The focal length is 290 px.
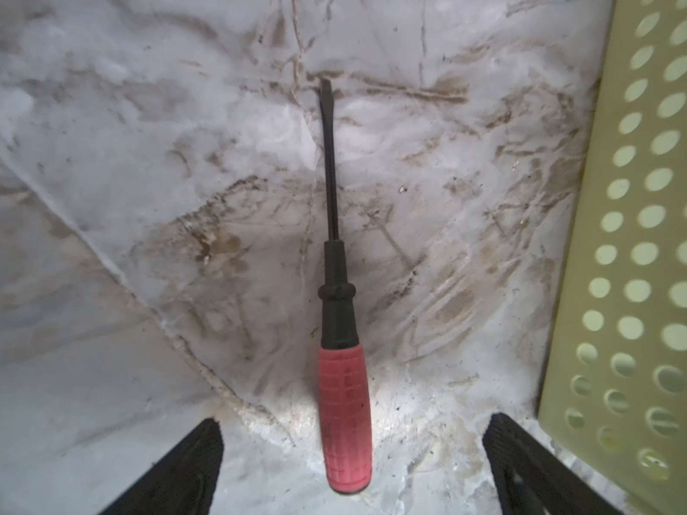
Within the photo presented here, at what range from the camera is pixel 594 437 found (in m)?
0.120

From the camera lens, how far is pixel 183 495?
73 millimetres

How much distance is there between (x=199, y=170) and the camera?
0.394 feet

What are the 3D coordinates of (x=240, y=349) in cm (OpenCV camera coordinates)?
(-4.4, 3.7, 12.5)

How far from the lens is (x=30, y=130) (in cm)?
11.0

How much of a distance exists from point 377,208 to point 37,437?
0.158 meters

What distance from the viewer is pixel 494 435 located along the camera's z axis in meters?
0.087

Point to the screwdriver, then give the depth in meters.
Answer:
[338, 285], 0.119 meters

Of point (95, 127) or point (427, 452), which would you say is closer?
point (95, 127)

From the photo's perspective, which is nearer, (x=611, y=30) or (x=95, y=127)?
(x=95, y=127)

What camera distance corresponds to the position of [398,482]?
0.455 ft

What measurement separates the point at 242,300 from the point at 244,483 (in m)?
0.075

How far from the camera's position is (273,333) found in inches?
5.00

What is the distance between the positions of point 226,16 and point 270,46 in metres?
0.019

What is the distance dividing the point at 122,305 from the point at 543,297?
0.643 feet

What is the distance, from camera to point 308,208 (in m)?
0.128

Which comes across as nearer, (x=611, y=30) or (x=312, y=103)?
(x=312, y=103)

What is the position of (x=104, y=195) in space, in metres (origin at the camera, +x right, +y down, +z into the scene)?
(-0.091, -0.022, 0.115)
